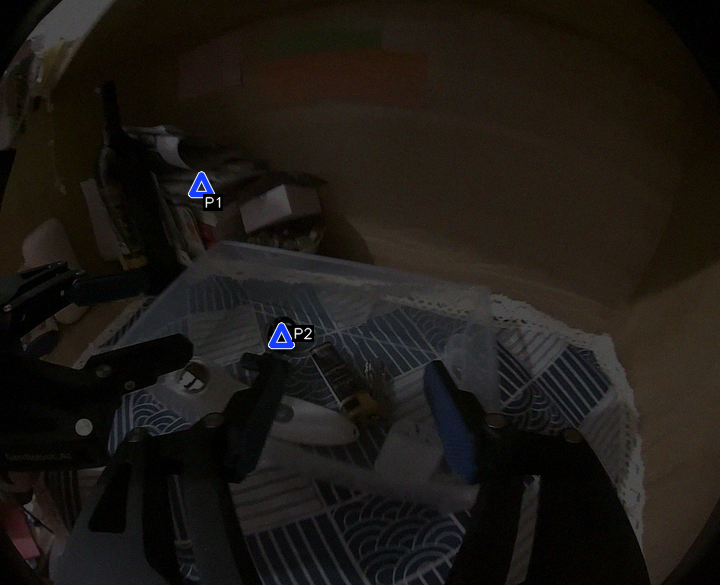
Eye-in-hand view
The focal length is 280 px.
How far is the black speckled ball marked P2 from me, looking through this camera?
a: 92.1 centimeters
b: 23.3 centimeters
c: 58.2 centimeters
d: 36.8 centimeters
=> b
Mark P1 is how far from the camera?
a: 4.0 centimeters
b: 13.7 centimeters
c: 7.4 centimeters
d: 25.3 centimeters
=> d
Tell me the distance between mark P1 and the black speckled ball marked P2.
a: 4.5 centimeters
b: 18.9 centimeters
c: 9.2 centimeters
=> b
